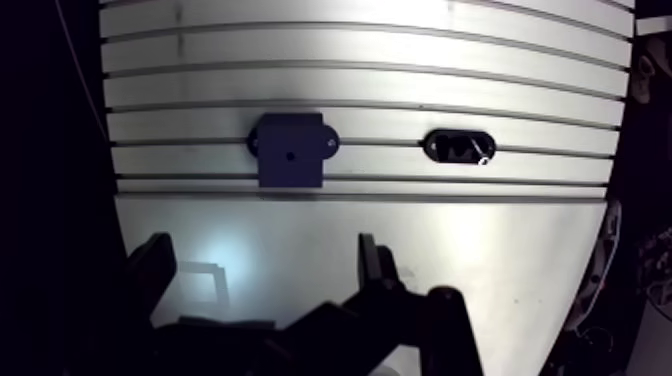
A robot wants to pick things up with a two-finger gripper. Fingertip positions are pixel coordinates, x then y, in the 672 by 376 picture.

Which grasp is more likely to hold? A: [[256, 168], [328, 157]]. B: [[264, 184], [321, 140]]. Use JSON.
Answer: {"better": "A", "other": "finger_hits_object"}

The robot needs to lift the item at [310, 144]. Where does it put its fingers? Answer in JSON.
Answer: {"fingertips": [[254, 148], [329, 148]]}

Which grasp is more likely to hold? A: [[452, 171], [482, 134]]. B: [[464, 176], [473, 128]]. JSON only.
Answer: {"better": "B", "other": "slips"}

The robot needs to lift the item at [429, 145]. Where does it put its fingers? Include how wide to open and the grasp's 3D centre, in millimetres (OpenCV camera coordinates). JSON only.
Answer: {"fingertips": [[467, 129], [467, 175]], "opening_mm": 64, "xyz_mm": [179, -60, 483]}

